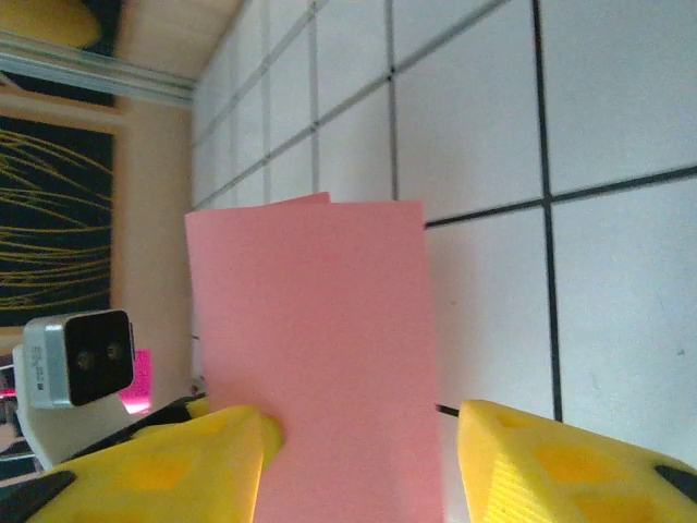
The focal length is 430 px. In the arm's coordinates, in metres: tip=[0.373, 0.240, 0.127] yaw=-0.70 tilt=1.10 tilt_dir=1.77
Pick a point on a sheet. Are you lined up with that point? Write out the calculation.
Sheet: pixel (316, 349)
Where the gripper would land if lowered vertically: (623, 377)
Offset right in the picture ≈ -0.085 m
Offset up in the picture ≈ 0.011 m
Picture right, in the arm's axes = (cos(yaw), sin(yaw)) = (cos(-0.70), sin(-0.70)) = (0.765, -0.644)
Picture up, in the arm's axes = (-sin(yaw), cos(yaw)) = (0.644, 0.765)
Move = offset right × picture right + offset up × picture up = -0.085 × (0.765, -0.644) + 0.011 × (0.644, 0.765) = (-0.058, 0.063) m
Target = tip + move = (0.373, 0.240) + (-0.058, 0.063) = (0.315, 0.303) m
Length of the move = √((-0.058)² + 0.063²) = 0.086 m
Lined up (within 0.02 m)? 0.086 ≥ 0.02, so no
